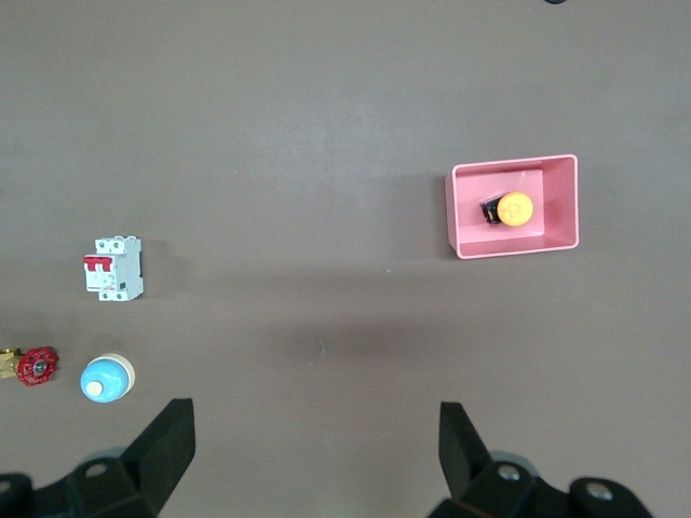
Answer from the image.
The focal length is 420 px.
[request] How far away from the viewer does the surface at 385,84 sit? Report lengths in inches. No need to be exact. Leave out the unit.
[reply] 21
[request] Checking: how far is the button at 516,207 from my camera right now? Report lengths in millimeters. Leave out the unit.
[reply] 469
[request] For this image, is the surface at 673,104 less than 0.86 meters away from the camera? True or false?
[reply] True
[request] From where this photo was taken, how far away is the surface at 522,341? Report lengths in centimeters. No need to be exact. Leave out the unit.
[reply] 58
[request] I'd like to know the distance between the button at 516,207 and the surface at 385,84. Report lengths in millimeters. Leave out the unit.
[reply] 224
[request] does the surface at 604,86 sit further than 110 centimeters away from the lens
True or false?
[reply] False
